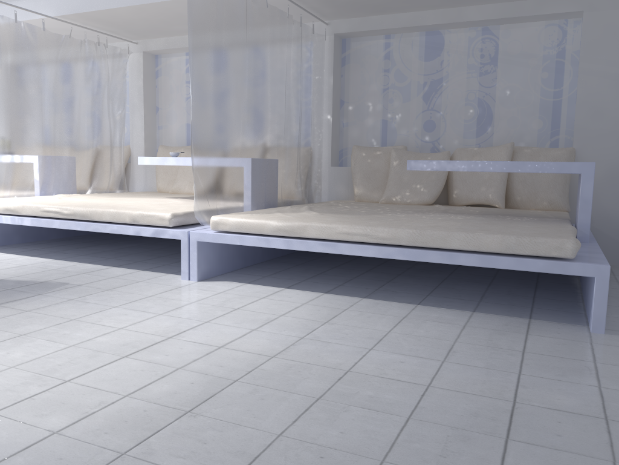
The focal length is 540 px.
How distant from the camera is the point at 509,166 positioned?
3.16 meters

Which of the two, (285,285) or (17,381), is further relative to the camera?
(285,285)

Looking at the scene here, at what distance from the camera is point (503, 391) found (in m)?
1.70

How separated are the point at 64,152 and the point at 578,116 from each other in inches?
174

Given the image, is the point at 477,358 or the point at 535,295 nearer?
the point at 477,358

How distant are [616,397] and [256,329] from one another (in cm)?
135

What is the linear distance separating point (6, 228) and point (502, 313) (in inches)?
155

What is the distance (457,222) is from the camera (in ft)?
9.48

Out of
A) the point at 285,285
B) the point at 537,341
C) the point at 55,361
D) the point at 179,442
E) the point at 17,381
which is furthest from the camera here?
the point at 285,285

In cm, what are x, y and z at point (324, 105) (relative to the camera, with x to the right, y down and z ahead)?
(14, -116, 491)

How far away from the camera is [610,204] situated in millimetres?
4033

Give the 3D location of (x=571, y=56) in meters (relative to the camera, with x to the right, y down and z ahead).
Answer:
(2.06, -1.39, 4.22)

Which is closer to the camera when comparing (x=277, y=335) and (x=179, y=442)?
(x=179, y=442)

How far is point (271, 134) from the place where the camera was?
4048 millimetres

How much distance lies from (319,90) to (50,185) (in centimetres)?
260

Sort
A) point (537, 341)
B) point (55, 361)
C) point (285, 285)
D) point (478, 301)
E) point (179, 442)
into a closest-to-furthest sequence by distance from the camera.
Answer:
1. point (179, 442)
2. point (55, 361)
3. point (537, 341)
4. point (478, 301)
5. point (285, 285)

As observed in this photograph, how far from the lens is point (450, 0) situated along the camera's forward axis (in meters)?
4.19

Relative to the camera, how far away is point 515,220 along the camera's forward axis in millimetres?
3187

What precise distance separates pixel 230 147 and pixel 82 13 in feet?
7.82

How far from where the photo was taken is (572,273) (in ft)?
7.70

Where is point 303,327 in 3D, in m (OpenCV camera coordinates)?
(-0.03, 0.41, 2.33)

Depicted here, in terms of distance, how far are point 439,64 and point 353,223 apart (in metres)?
2.43

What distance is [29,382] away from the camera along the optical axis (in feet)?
5.54
